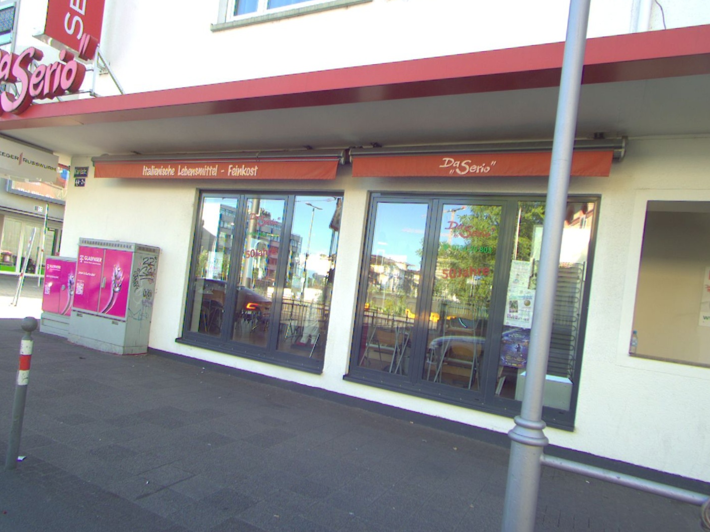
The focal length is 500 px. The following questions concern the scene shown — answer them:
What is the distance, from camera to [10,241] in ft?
90.2

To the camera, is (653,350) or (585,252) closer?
(585,252)

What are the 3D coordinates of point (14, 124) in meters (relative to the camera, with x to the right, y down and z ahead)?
(-5.81, -2.33, 8.22)

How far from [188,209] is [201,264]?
0.88 meters

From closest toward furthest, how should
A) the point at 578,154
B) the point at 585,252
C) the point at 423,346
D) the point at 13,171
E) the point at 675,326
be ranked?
the point at 578,154
the point at 585,252
the point at 423,346
the point at 675,326
the point at 13,171

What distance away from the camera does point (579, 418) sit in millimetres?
5221

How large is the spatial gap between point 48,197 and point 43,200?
1.15ft

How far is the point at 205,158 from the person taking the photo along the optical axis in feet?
23.7

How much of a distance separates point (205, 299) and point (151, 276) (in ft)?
4.31

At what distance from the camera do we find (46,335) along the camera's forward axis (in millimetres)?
8495

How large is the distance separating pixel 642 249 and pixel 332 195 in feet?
12.0

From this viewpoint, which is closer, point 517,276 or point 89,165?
point 517,276

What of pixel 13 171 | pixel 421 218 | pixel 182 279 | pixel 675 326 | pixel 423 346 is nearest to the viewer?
pixel 423 346

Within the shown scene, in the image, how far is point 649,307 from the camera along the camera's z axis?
22.4ft

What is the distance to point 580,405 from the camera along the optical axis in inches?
204

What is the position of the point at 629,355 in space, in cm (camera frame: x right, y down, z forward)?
(272, 87, 511)

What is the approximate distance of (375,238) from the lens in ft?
21.9

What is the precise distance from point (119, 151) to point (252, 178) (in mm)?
3148

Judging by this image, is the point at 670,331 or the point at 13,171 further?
the point at 13,171

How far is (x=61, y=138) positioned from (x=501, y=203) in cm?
704

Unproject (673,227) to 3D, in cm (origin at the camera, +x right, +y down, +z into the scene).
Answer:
(415, -47, 684)

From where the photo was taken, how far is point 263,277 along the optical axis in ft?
49.4

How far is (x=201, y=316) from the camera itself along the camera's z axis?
8.09 metres
